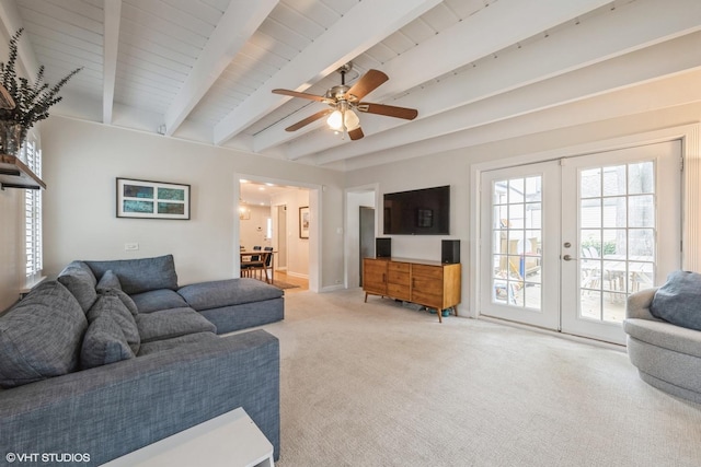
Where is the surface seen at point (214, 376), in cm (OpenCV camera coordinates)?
(-62, 65, 130)

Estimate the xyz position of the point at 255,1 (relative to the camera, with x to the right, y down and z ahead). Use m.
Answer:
(-0.57, -1.39, 1.71)

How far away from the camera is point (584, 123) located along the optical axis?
315 cm

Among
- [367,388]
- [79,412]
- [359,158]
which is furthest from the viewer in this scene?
[359,158]

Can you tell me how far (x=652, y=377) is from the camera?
2.25 meters

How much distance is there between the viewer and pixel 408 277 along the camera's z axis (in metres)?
4.34

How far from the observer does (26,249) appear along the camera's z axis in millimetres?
2625

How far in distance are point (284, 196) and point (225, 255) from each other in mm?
4123

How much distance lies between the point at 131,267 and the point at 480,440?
391 cm

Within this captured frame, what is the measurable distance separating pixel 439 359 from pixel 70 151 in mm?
4727

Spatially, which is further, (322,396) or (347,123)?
(347,123)

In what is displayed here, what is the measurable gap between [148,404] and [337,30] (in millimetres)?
2474

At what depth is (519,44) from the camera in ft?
7.70

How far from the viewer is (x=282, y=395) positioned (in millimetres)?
2111

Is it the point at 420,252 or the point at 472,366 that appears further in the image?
the point at 420,252

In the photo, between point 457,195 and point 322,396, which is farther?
point 457,195

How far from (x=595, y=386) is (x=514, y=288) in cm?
159

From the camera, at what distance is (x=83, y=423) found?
3.33 feet

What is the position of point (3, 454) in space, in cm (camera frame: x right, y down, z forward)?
(-109, 70, 90)

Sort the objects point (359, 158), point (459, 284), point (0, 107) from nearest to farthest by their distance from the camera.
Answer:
point (0, 107) → point (459, 284) → point (359, 158)

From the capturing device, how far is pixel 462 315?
13.7 feet

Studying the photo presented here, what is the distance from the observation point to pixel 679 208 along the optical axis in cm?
269

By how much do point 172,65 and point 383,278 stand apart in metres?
3.80
